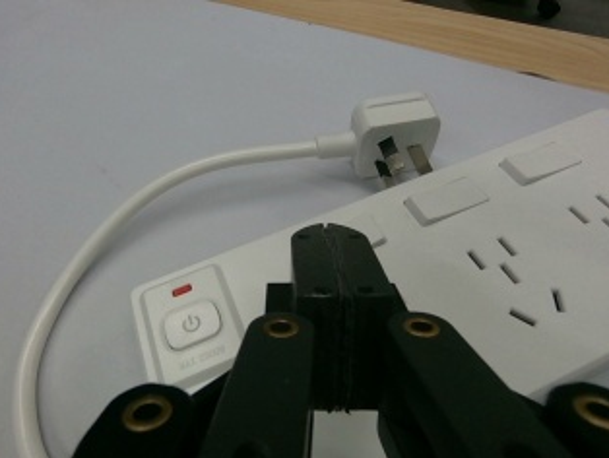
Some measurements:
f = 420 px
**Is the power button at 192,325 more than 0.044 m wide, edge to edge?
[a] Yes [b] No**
b

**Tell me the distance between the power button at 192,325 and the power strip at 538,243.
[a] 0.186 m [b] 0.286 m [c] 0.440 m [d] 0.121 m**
d

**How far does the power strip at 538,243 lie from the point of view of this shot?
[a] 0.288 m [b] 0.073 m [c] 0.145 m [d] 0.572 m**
c

